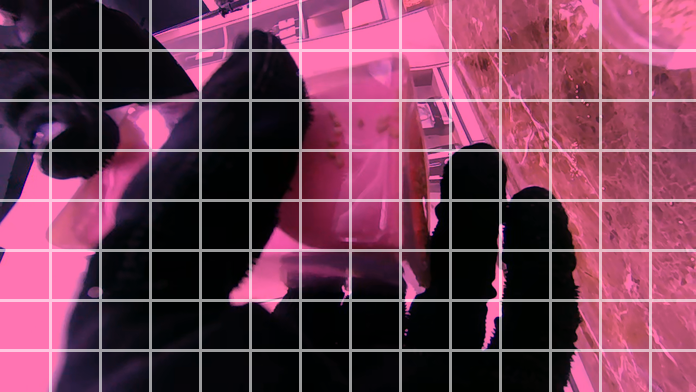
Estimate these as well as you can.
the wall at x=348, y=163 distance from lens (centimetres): 8.0
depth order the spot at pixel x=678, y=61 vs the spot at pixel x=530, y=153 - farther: spot at pixel x=530, y=153
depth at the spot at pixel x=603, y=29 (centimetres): 10.8
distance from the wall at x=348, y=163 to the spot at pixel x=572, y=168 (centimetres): 30.9
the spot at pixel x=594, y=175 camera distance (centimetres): 26.7
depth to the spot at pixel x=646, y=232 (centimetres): 22.5
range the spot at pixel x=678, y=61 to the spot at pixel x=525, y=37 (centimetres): 27.8
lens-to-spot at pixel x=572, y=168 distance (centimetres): 29.5
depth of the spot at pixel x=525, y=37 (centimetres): 30.8
